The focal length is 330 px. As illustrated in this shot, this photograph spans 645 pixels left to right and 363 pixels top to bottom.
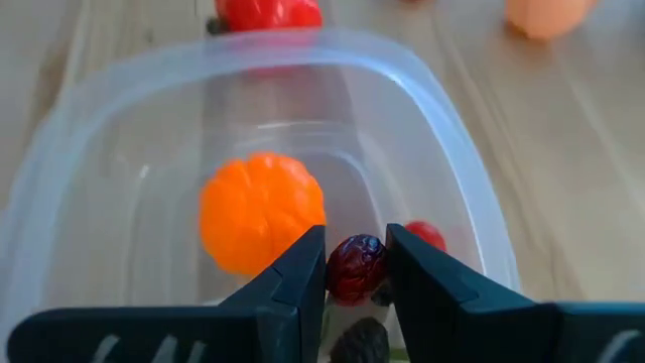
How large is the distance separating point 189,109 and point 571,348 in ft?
0.652

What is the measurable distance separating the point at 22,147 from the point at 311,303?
0.679ft

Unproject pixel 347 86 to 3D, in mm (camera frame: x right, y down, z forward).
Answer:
(11, -59, 199)

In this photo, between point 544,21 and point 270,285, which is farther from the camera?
point 544,21

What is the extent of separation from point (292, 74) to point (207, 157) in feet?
0.243

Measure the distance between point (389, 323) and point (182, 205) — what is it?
4.55 inches

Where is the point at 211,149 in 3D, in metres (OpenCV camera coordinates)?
(-0.065, -0.019, 0.181)

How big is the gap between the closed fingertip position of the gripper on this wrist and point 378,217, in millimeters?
59

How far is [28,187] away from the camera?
172 millimetres

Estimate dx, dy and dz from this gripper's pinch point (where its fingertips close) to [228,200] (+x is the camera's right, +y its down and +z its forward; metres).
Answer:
(-0.050, -0.012, 0.018)

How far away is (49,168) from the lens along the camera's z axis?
176mm

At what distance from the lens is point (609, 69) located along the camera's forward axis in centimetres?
20.9

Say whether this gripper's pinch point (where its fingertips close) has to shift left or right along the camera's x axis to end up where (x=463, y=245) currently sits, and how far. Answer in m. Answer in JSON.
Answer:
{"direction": "right", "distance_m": 0.055}

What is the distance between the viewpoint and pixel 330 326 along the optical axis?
0.140 meters

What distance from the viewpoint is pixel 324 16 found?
8.91 inches

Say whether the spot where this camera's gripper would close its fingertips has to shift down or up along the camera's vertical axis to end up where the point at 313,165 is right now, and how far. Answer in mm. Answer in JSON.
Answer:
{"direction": "up", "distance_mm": 28}

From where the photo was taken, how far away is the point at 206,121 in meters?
0.188

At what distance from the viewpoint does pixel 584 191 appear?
17.4 cm

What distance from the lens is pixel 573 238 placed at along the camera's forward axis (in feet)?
0.537

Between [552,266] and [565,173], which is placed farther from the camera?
[565,173]

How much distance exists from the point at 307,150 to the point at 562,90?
0.163m

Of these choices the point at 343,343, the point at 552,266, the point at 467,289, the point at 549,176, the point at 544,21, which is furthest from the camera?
the point at 544,21

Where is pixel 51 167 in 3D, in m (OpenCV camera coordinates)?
(-0.151, -0.009, 0.176)

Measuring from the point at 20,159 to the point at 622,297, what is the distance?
0.316 m

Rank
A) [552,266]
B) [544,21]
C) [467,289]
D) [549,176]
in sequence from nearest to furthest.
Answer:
[467,289]
[552,266]
[549,176]
[544,21]

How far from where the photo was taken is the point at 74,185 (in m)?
0.172

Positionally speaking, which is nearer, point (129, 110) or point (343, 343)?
point (343, 343)
